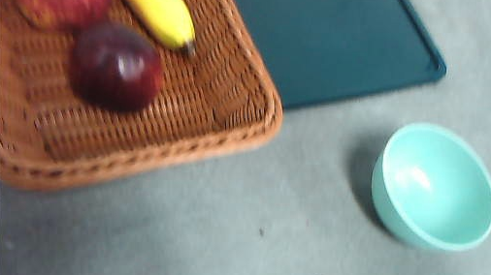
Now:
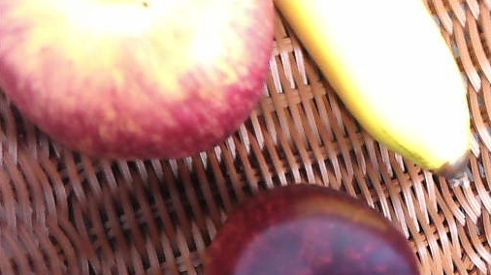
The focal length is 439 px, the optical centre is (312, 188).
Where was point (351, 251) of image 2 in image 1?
[136, 42]
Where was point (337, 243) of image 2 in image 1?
[131, 39]
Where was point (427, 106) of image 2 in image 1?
[175, 20]
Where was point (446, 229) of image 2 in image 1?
[198, 93]
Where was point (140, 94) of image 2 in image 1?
out of view
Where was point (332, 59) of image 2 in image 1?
[138, 3]
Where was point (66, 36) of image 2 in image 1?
out of view
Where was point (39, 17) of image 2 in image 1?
out of view
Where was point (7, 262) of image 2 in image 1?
out of view
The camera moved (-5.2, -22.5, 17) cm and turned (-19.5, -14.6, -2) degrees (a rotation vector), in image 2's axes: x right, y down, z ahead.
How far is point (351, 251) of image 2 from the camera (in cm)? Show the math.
In image 1: (136, 42)
Lens distortion: small
With the camera's turn undone = (136, 42) rotated by (19.5, 14.6, 2) degrees = (245, -140)
Shift in y = -140 − 251 = -391 px
Pixels from centre = -140 − 188 = -328 px
Depth = (focal length × move down − pixels from centre × move ahead) / shift = (439 × (-22.5) − (-328) × 17) / (-391) = (-9877.5 − (-5576)) / (-391) = -4301.5 / (-391) = 11.0 cm
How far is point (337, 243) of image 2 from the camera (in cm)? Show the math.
In image 1: (131, 39)
Lens distortion: small
With the camera's turn undone = (131, 39) rotated by (19.5, 14.6, 2) degrees = (239, -143)
Shift in y = -143 − 243 = -386 px
Pixels from centre = -143 − 188 = -331 px
Depth = (focal length × move down − pixels from centre × move ahead) / shift = (439 × (-22.5) − (-331) × 17) / (-386) = (-9877.5 − (-5627)) / (-386) = -4250.5 / (-386) = 11.0 cm
